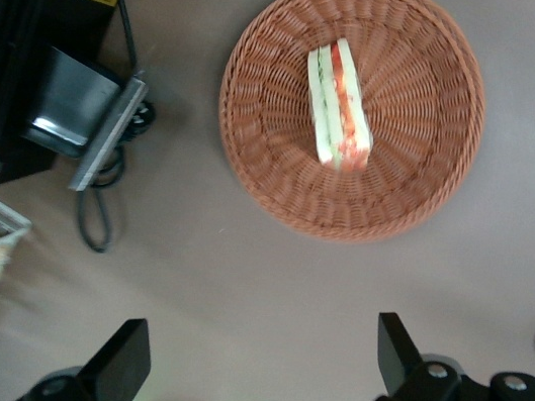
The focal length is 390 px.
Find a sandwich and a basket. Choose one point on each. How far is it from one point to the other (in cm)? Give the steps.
Sandwich: pixel (339, 104), depth ≈ 39.5 cm
Basket: pixel (261, 176), depth ≈ 47.8 cm
Offset in the image plane ≈ 11.5 cm
Depth offset = 47.8 - 39.5 = 8.3 cm
Total distance = √(offset in the image plane² + depth offset²) = √(11.5² + 8.3²) = 14.2 cm
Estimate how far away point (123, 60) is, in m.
0.489
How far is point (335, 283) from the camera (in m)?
0.552
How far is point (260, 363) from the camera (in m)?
0.593
